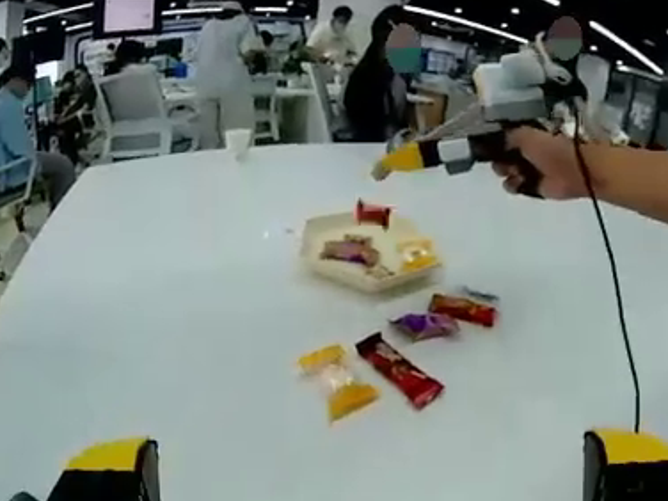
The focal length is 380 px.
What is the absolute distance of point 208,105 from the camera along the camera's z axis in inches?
87.72

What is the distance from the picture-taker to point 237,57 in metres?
2.09

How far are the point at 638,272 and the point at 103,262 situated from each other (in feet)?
3.19

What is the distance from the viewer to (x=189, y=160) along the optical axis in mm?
976

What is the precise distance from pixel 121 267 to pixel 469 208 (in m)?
0.68

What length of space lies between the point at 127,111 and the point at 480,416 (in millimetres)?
2269

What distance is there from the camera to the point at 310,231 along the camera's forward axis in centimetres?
57.5

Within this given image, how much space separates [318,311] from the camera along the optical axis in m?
0.44

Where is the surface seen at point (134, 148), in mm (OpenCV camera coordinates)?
(-1174, -598, 1927)

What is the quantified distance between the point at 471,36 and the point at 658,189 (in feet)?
19.50

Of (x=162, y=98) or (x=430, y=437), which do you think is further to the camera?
(x=162, y=98)

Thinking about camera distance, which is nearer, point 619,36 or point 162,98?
point 162,98

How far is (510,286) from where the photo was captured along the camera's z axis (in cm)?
51.0

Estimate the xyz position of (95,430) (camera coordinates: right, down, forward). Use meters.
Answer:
(-0.223, 0.160, 0.265)

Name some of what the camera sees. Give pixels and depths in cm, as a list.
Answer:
- white table [141, 363]: 34.6 cm

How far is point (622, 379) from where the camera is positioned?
0.34m

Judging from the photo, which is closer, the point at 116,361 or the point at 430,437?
the point at 430,437

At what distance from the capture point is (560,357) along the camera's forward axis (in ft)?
1.24
